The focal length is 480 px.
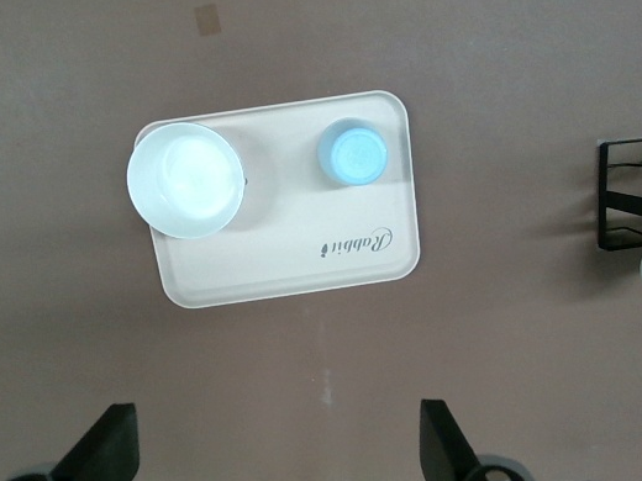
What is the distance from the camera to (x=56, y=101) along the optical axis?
515 mm

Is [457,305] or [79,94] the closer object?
[79,94]

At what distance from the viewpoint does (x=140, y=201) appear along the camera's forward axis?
1.587 feet

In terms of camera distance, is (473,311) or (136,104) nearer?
(136,104)

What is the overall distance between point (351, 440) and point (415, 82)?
18.03 inches

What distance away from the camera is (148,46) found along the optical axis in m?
0.507

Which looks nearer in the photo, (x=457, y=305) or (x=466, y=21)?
(x=466, y=21)

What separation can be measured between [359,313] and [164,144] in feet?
0.989

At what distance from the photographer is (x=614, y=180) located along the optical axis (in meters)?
0.570

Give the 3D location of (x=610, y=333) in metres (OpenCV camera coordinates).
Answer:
(0.372, 0.120, 0.621)

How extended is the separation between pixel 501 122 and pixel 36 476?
0.552m

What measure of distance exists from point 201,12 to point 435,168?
311mm

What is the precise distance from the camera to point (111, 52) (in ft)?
1.661

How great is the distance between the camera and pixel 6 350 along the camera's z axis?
57.9cm

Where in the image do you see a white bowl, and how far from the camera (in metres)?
[185,179], 0.526 metres

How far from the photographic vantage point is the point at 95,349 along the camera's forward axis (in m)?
0.585

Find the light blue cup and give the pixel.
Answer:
(353, 154)

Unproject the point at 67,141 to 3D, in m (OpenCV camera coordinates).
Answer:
(-0.284, -0.111, 0.525)

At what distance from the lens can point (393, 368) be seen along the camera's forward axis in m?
0.614

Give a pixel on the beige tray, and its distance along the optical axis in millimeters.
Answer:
(283, 280), 576 millimeters
